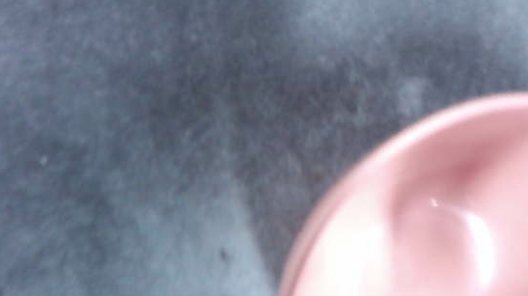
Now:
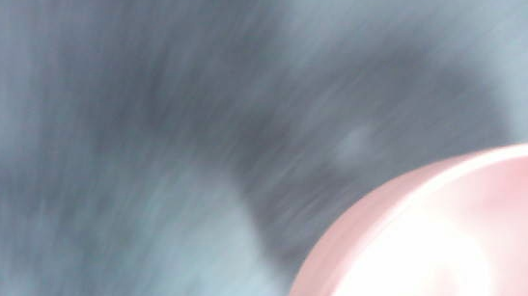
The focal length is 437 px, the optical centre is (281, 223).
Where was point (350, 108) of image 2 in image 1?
[410, 54]
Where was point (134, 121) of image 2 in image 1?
[157, 58]
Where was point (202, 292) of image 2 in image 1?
[229, 267]
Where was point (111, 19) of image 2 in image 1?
out of view
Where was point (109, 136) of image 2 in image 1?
[127, 76]
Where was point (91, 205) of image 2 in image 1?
[102, 159]
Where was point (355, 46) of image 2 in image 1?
out of view
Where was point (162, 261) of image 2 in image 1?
[184, 229]
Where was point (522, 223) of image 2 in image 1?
out of view
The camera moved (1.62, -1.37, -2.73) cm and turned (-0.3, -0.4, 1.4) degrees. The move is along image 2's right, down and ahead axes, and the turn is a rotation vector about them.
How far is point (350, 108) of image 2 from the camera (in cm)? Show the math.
In image 1: (410, 54)
Lens distortion: small
Without the rotation = (410, 54) rotated by (0.3, 0.4, -1.4) degrees = (409, 48)
Parallax in y = 48 - 108 = -60 px
Pixels from centre = 48 - 223 = -175 px
Depth = (focal length × move down - pixels from centre × move ahead) / parallax = (437 × (-1.37) - (-175) × (-2.73)) / (-60) = (-598.69 - 477.75) / (-60) = -1076.44 / (-60) = 17.9 cm
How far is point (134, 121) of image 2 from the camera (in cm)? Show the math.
In image 1: (157, 58)
Lens distortion: small
Without the rotation = (157, 58) rotated by (0.3, 0.4, -1.4) degrees = (156, 59)
Parallax in y = 59 - 121 = -62 px
Pixels from centre = 59 - 223 = -164 px
Depth = (focal length × move down - pixels from centre × move ahead) / parallax = (437 × (-1.37) - (-164) × (-2.73)) / (-62) = (-598.69 - 447.72) / (-62) = -1046.41 / (-62) = 16.9 cm
